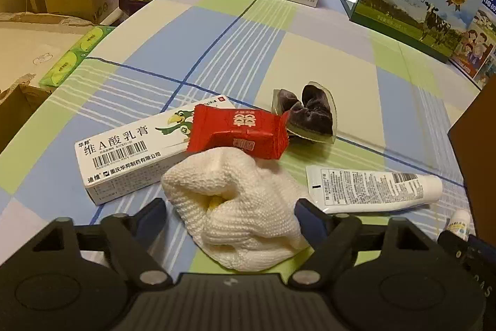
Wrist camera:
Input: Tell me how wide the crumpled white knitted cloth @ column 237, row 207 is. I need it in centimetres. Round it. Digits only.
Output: 7
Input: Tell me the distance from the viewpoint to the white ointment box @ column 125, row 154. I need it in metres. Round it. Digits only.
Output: 0.16
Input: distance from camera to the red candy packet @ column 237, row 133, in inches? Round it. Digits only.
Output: 6
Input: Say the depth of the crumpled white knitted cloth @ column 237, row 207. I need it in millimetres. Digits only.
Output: 129
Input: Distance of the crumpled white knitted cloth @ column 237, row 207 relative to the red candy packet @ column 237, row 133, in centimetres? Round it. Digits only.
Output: 4
